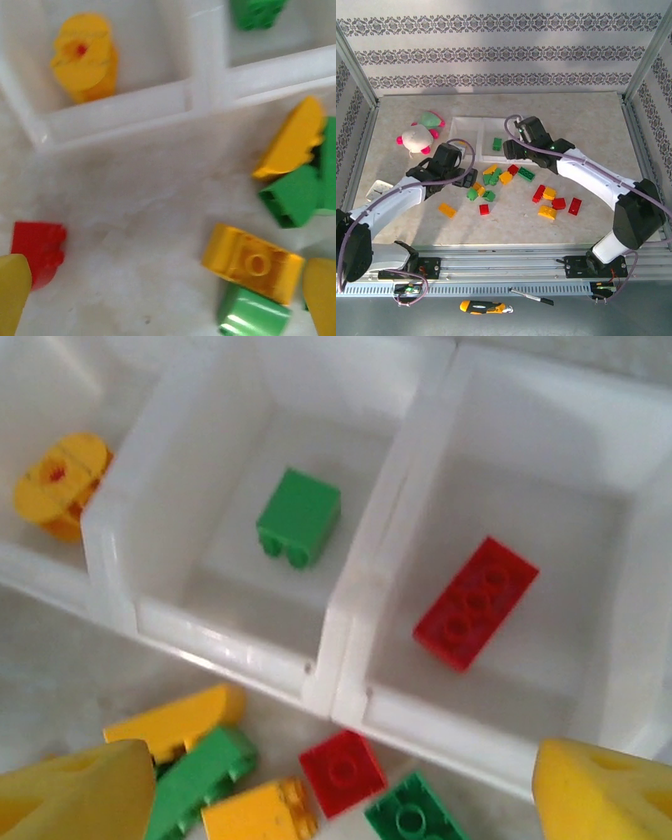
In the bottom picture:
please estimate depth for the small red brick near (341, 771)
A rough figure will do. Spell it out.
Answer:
Twenty-three centimetres.
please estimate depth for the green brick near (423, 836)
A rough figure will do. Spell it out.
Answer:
Twenty-two centimetres.
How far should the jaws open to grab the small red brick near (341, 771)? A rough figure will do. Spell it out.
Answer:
Three centimetres.
